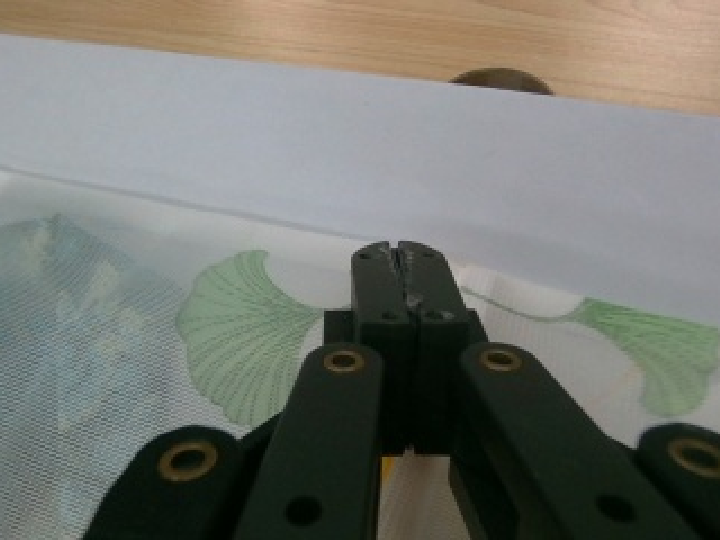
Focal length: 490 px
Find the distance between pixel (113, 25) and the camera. about 22.4 centimeters
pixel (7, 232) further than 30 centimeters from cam nope
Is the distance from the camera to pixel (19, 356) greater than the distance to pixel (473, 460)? yep
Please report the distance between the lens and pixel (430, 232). about 13.9 centimeters
